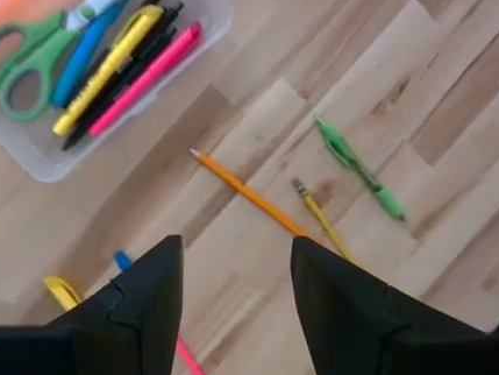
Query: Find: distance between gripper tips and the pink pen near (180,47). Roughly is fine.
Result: 259 mm.
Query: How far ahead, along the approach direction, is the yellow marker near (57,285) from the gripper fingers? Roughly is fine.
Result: 194 mm.
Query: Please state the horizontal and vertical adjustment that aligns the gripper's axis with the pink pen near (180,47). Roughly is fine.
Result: 35 mm to the left, 61 mm up.
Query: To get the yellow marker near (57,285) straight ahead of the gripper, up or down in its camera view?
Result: Down.
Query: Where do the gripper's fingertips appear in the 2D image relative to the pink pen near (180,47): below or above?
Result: Below.
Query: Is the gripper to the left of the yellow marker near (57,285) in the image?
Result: Nope.
